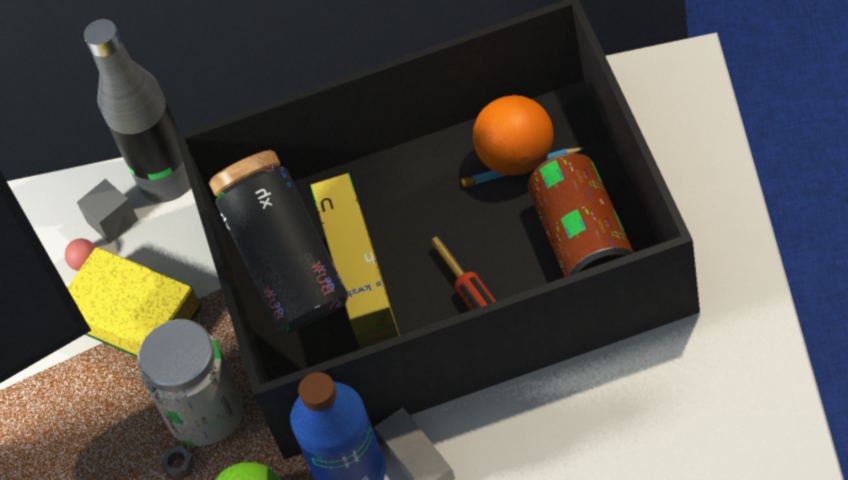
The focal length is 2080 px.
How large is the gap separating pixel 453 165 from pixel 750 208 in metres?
0.290

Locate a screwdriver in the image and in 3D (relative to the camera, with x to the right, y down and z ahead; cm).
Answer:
[465, 282], at (3.8, 3.9, 191.6)

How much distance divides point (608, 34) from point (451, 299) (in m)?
0.663

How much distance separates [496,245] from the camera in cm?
196.3

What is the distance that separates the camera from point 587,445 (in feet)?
6.027

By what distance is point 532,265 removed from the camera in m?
1.944

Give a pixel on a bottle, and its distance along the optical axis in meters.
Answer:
[335, 431], 1.748 meters

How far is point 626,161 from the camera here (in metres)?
1.963

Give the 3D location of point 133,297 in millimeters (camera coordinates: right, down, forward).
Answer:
(-273, 54, 1955)

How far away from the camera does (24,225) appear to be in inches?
67.14

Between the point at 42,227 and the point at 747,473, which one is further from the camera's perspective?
the point at 42,227

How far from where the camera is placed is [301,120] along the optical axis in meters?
1.974

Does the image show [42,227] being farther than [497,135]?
Yes

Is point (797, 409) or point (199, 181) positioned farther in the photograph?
point (199, 181)

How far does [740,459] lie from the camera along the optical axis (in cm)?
180.5

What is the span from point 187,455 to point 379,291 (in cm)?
23.0

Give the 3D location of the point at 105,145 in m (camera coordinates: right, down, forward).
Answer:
(-0.389, -0.115, 2.539)

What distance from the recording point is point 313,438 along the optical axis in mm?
1752

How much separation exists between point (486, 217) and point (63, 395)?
433 mm
